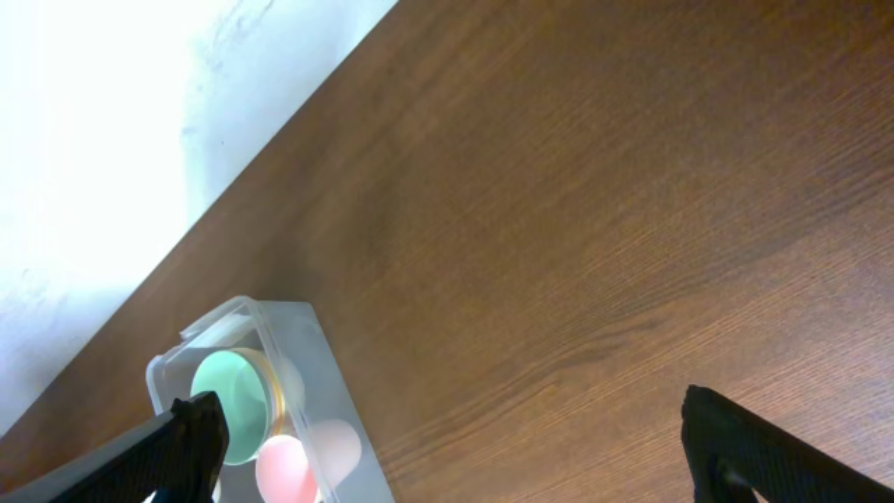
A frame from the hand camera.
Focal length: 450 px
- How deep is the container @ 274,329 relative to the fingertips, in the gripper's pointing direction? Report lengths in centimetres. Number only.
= 30.6
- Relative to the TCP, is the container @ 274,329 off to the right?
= no
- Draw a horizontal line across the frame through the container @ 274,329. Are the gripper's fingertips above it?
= no
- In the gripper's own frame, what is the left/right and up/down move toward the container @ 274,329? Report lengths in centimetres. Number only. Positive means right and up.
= -17.1, -18.9
